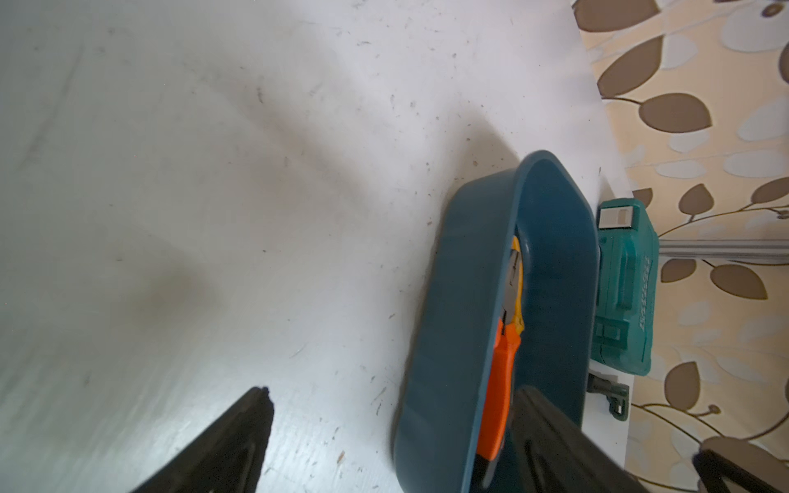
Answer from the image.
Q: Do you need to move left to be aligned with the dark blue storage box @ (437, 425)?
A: No.
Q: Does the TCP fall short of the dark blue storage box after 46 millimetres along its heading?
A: No.
